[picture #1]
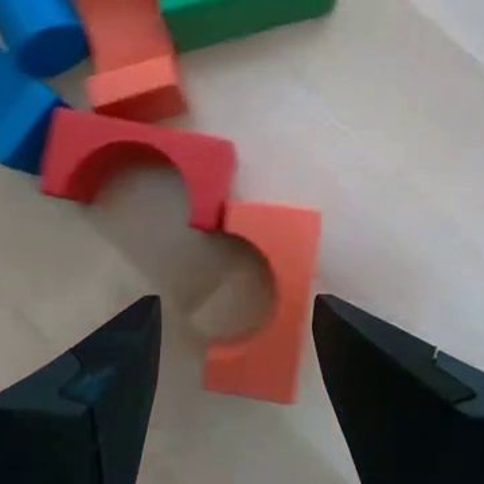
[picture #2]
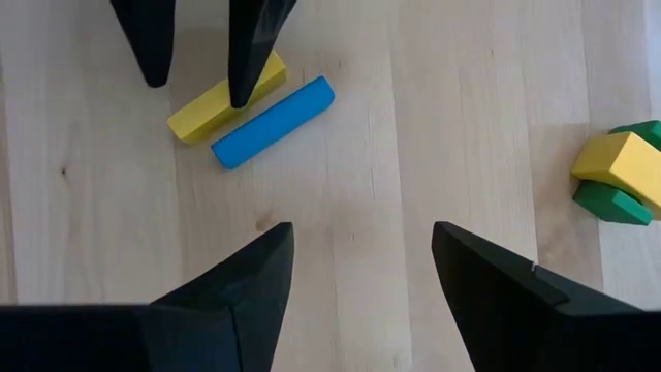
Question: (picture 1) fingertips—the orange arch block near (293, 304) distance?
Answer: ~0.03 meters

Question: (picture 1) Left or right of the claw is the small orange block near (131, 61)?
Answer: left

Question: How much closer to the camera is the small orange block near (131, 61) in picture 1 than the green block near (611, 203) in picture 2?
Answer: 0.05 meters

